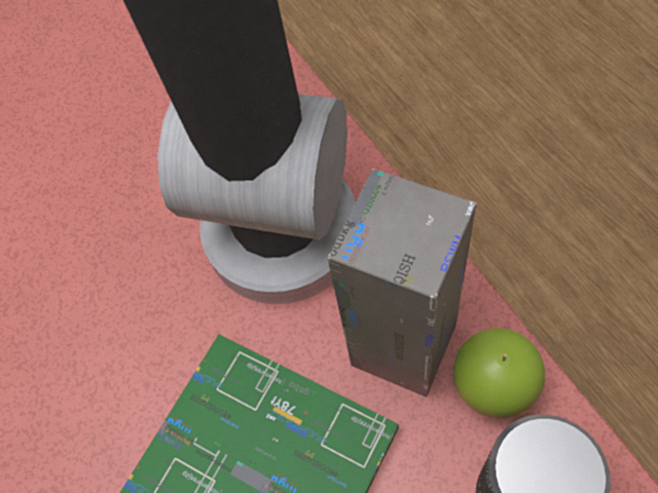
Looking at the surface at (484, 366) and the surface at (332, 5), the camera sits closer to the surface at (484, 366).
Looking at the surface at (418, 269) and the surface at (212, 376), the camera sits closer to the surface at (418, 269).
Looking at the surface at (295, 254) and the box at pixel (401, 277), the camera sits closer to the box at pixel (401, 277).
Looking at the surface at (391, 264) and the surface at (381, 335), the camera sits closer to the surface at (391, 264).
